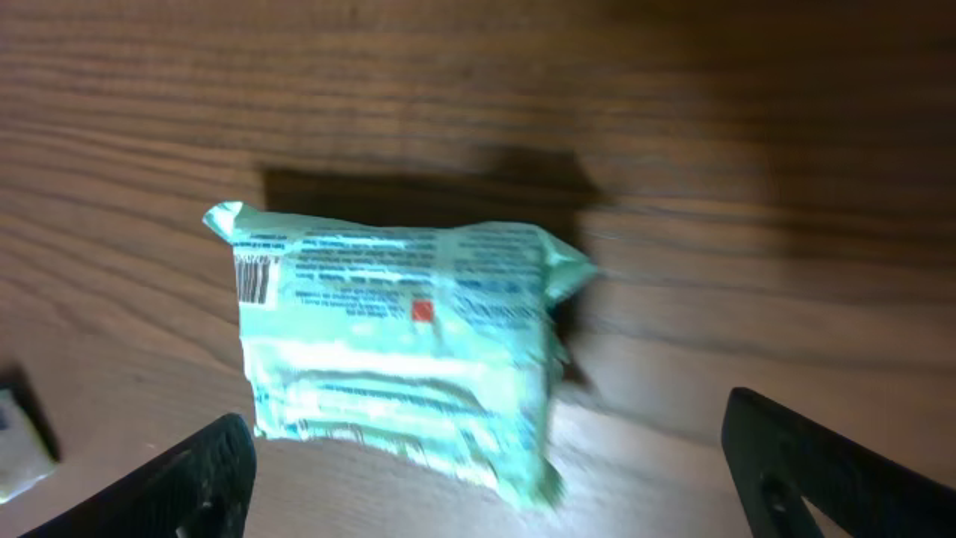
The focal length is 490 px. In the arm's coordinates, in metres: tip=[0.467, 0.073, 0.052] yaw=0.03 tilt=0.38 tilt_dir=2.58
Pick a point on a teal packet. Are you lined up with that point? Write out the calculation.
Teal packet: at (404, 350)
Going straight down, the gripper lands at: (505, 390)
Gap right in the picture ≈ -0.027 m
Gap up in the picture ≈ 0.007 m
Picture right, in the arm's axes = (cos(yaw), sin(yaw)) = (cos(0.03), sin(0.03)) = (1.000, 0.030)
Picture up, in the arm's axes = (-sin(yaw), cos(yaw)) = (-0.030, 1.000)
Move = gap right · picture right + gap up · picture up = -0.027 · (1.000, 0.030) + 0.007 · (-0.030, 1.000) = (-0.027, 0.006) m
New position = tip + move = (0.467, 0.073) + (-0.027, 0.006) = (0.440, 0.079) m
Length of the move = √((-0.027)² + 0.006²) = 0.028 m
Lined up (within 0.02 m)? 0.028 ≥ 0.02, so no
